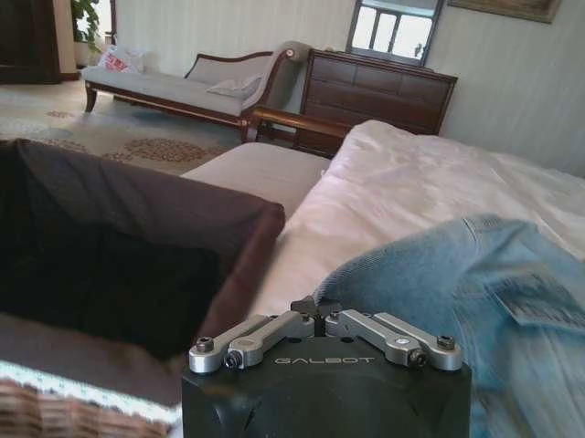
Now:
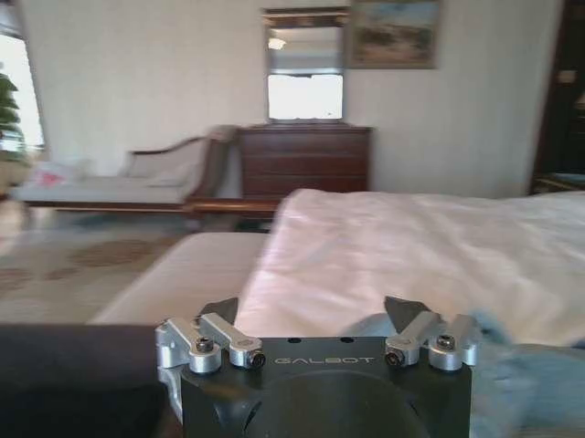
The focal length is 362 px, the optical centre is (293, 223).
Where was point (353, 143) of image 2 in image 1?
[429, 91]
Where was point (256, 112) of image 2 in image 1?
[334, 37]
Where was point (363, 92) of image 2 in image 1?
[456, 36]
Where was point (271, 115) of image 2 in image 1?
[349, 42]
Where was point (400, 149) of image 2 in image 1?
[478, 109]
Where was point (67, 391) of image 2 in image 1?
[129, 235]
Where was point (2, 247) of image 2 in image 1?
[64, 122]
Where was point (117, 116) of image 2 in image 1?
[191, 12]
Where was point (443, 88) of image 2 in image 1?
[551, 48]
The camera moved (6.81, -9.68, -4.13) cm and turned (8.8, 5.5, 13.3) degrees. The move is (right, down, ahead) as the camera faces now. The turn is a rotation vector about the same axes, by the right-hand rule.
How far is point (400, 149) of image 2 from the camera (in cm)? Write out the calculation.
Match in image 1: (478, 109)
Lens distortion: small
With the camera's turn undone = (478, 109) rotated by (-8.8, -5.5, -13.3) degrees = (408, 138)
Shift in y = 138 - 149 = -11 px
Pixels from centre = 138 - 223 = -85 px
Depth = (focal length · move down - pixels from centre · move ahead) / shift = (362 · (-9.68) - (-85) · (-4.13)) / (-11) = (-3504.16 - 351.05) / (-11) = -3855.21 / (-11) = 350.5 cm
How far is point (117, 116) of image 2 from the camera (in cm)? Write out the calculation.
Match in image 1: (191, 12)
Lens distortion: small
With the camera's turn undone = (191, 12) rotated by (-8.8, -5.5, -13.3) degrees = (122, 105)
Shift in y = 105 - 116 = -11 px
Pixels from centre = 105 - 223 = -118 px
Depth = (focal length · move down - pixels from centre · move ahead) / shift = (362 · (-9.68) - (-118) · (-4.13)) / (-11) = (-3504.16 - 487.34) / (-11) = -3991.5 / (-11) = 362.9 cm
